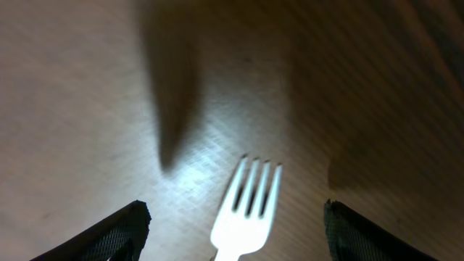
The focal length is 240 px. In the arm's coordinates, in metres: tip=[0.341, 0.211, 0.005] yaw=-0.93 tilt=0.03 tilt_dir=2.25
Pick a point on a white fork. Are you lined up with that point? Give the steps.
White fork: at (241, 231)
Where the gripper would land: (232, 192)
Offset right in the picture ~ 0.004 m
Offset up in the picture ~ -0.022 m
Picture right, in the arm's axes = (cos(yaw), sin(yaw)) = (cos(-0.93), sin(-0.93)) = (0.598, -0.802)
Picture up, in the arm's axes = (-sin(yaw), cos(yaw)) = (0.802, 0.598)
Move = offset right * picture right + offset up * picture up = 0.004 * (0.598, -0.802) + (-0.022) * (0.802, 0.598) = (-0.015, -0.016) m
New position = tip + move = (0.341, 0.211) + (-0.015, -0.016) = (0.326, 0.195) m
Distance to move = sqrt((-0.015)**2 + (-0.016)**2) = 0.022 m
Lined up (within 0.02 m)? 0.022 >= 0.02, so no
